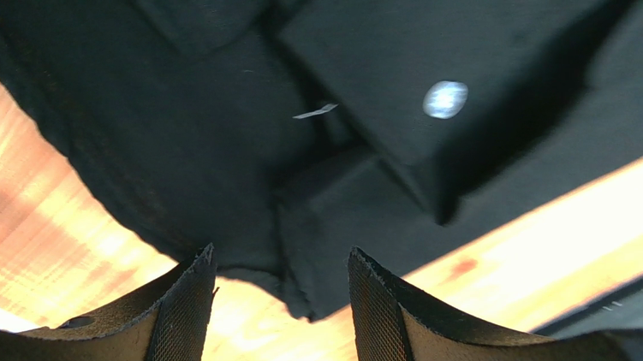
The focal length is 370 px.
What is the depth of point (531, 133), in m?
0.154
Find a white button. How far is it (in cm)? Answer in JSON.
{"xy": [444, 98], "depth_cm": 13.2}
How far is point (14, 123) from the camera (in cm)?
12.1
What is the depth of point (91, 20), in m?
0.103
